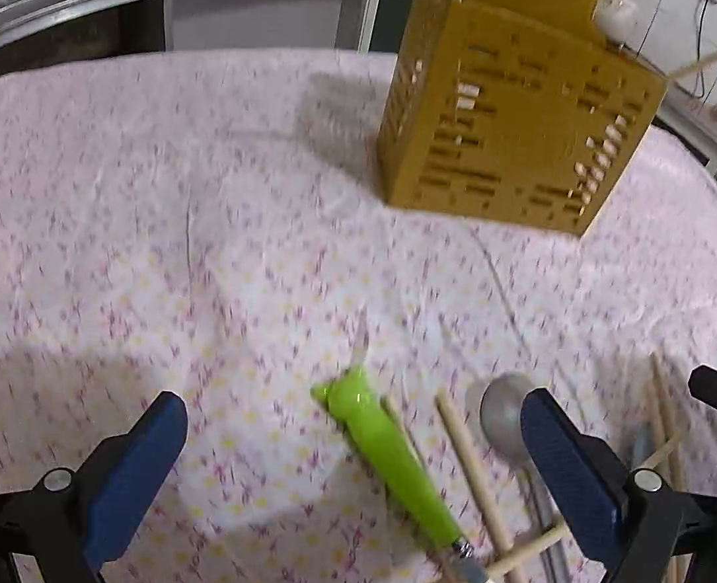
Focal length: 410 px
Say the depth of the surface at (x=46, y=90). In centimetres, please. Just the number.
27.0

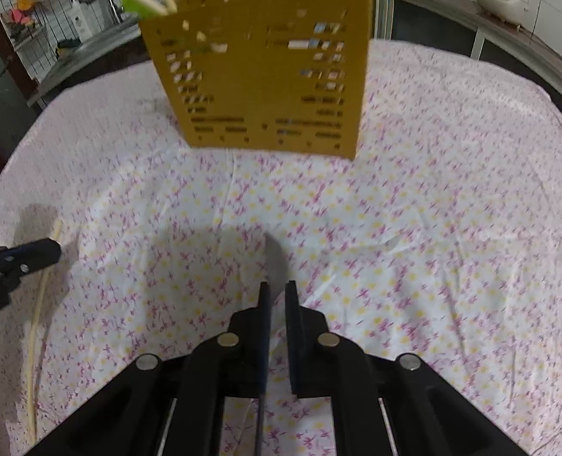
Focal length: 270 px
Say the depth of the surface at (x=326, y=110). In centimetres, please. Just the number.
17.4

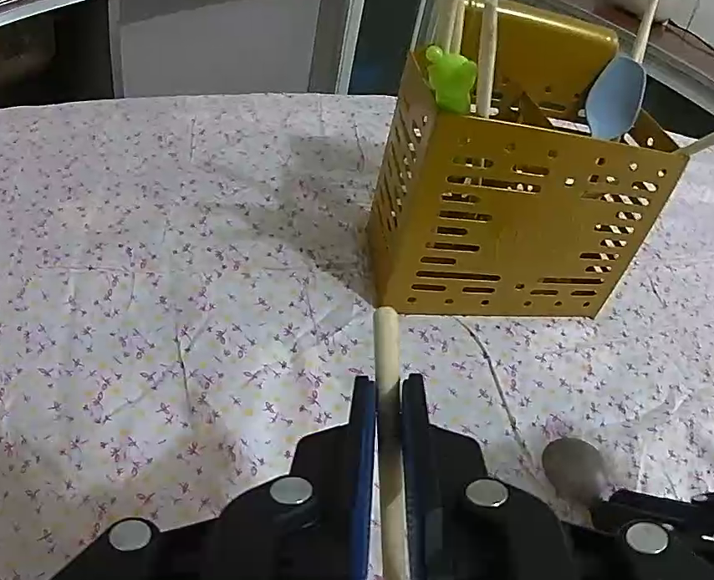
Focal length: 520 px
Say the depth of the surface at (x=645, y=478). In centimetres, please. Just the number.
24.6

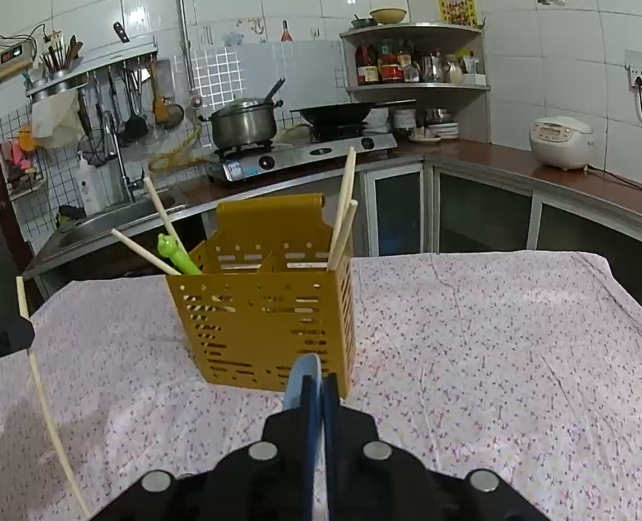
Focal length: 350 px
Say the depth of the surface at (x=451, y=428). In centimetres, please. Just the number.
25.3

